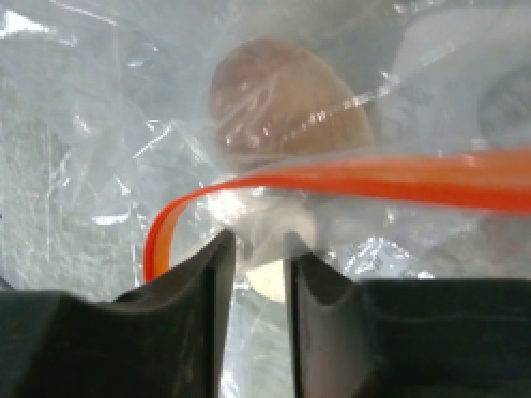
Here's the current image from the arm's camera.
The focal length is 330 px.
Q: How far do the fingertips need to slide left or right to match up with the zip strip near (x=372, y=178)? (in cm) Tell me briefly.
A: 4.6 cm right to line up with the zip strip near (x=372, y=178).
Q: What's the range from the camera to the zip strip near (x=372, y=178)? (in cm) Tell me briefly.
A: 13.8 cm.
